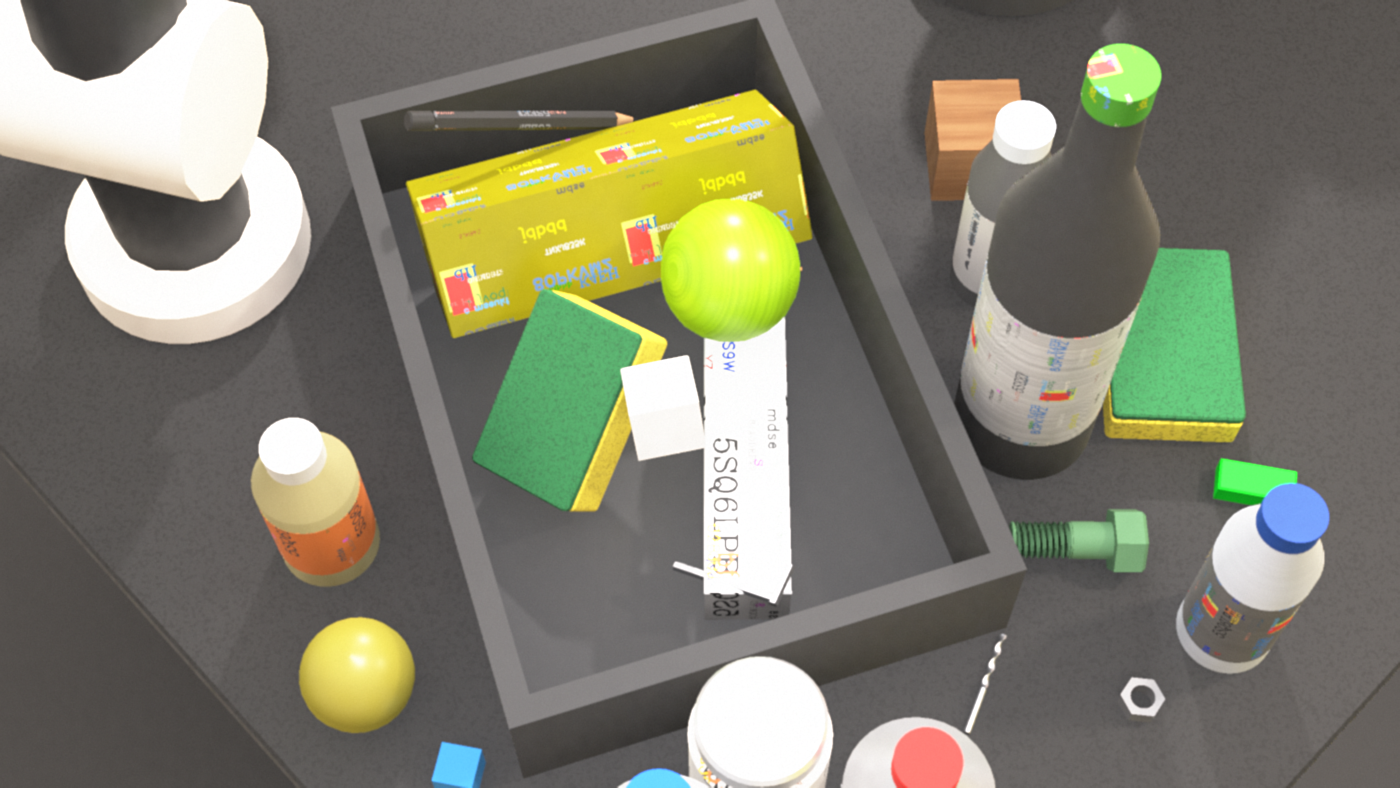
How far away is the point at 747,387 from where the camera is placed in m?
1.017

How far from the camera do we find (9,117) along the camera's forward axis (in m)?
0.941

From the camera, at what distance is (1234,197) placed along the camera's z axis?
112.1 cm

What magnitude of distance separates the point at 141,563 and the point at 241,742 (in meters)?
0.667

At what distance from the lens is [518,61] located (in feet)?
3.539

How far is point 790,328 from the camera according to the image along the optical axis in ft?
3.531

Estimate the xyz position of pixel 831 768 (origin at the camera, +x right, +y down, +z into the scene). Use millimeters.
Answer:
(66, 187, 955)

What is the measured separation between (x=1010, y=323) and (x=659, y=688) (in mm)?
241

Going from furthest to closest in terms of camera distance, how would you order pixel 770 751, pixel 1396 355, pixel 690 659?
1. pixel 1396 355
2. pixel 690 659
3. pixel 770 751

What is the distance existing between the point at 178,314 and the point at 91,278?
55 millimetres

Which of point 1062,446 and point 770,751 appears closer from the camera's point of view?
point 770,751

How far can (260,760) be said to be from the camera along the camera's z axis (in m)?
1.630

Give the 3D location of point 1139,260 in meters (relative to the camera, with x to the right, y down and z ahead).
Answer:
(0.200, -0.061, 0.868)

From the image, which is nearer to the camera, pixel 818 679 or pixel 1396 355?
pixel 818 679

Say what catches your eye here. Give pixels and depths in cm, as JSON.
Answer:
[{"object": "ball", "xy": [357, 675], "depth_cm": 92.3}, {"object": "bottle", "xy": [1063, 281], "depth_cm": 86.6}]

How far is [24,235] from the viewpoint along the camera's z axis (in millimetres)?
1114

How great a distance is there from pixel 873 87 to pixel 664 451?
0.317m

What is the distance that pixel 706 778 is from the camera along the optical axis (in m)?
0.844
